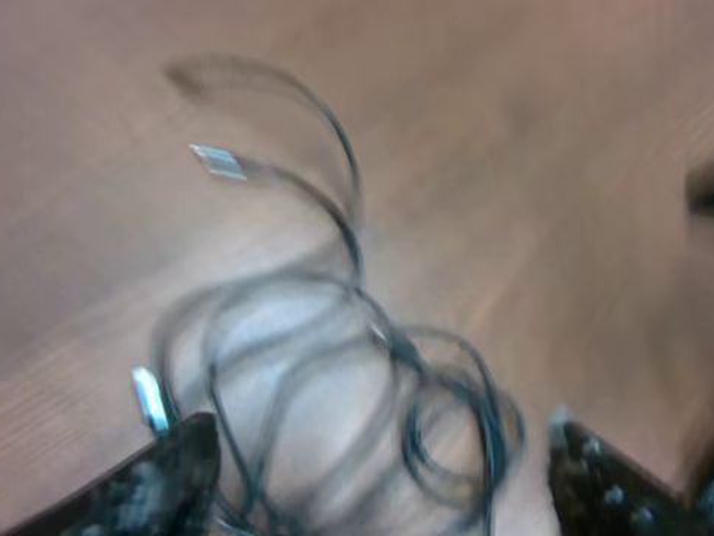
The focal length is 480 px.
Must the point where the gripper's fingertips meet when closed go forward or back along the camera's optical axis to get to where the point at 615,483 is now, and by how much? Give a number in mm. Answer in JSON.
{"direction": "back", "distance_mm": 28}

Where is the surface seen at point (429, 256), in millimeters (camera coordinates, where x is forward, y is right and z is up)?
(382, 58, 9)

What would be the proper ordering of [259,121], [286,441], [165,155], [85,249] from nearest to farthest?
[286,441]
[85,249]
[165,155]
[259,121]

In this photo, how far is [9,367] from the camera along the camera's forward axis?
1.014ft

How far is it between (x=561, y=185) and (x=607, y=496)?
1.330ft

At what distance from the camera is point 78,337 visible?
12.63 inches

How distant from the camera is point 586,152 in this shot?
0.45m

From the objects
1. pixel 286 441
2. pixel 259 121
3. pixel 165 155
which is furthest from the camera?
pixel 259 121

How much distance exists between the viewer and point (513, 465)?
33.6 centimetres

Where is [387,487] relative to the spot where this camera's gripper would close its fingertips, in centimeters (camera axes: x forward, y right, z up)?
(22.3, 1.5, -11.1)

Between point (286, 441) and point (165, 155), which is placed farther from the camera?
point (165, 155)

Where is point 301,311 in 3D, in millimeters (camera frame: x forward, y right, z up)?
(350, -39, -31)

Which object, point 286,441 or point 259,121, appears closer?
point 286,441

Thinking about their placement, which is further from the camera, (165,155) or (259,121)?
(259,121)

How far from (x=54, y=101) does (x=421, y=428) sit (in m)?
0.36

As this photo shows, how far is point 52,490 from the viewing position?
0.29 m

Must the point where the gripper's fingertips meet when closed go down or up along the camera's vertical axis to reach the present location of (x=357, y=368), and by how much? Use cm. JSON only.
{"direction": "down", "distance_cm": 3.7}

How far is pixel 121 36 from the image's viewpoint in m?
0.41

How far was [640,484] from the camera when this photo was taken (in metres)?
0.07

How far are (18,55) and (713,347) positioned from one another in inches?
24.09

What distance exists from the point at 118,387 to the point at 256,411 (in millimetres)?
87

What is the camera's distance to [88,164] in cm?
36.2

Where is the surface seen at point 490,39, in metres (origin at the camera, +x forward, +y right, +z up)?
(0.478, 0.135, 0.230)

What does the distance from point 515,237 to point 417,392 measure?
0.516ft

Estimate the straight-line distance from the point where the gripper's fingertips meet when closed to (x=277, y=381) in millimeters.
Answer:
247

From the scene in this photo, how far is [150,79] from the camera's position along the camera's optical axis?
39.5 centimetres

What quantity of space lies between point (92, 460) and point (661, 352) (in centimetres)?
42.5
